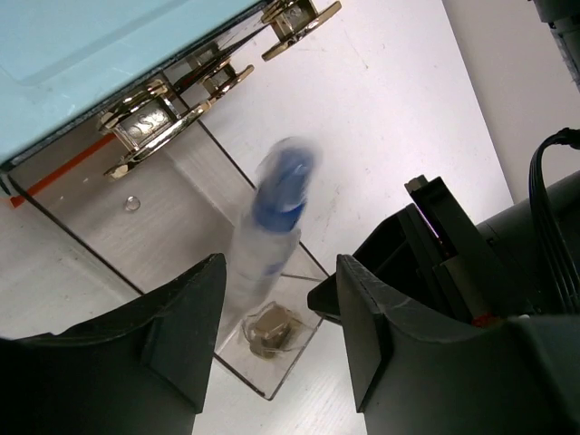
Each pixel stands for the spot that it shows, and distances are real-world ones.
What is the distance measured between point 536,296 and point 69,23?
0.156 metres

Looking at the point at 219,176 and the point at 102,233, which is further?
the point at 219,176

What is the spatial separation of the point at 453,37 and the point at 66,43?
0.478m

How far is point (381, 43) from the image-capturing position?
1.158ft

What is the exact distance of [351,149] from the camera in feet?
1.064

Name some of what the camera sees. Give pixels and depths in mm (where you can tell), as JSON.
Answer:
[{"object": "blurred white-and-blue pen", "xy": [273, 218]}, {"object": "teal box", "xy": [91, 46], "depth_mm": 73}, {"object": "drawer", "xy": [182, 218], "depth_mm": 232}]

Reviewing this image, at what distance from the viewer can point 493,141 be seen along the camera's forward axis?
491 millimetres

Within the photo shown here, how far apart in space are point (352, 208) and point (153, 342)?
265 millimetres

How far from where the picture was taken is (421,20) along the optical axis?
1.292 feet

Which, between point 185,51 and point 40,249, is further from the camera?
point 40,249

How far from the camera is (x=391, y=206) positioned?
358 millimetres

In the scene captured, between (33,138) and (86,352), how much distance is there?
0.043 m

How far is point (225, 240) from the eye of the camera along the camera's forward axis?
0.250 m

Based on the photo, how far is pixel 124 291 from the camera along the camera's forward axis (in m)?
0.210

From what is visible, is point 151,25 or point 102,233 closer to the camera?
point 151,25

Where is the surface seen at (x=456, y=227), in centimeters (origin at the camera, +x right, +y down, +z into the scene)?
(6.6, 0.2, 14.3)

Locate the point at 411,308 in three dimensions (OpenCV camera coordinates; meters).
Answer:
(0.029, 0.021, 0.086)

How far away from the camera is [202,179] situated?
0.240 meters
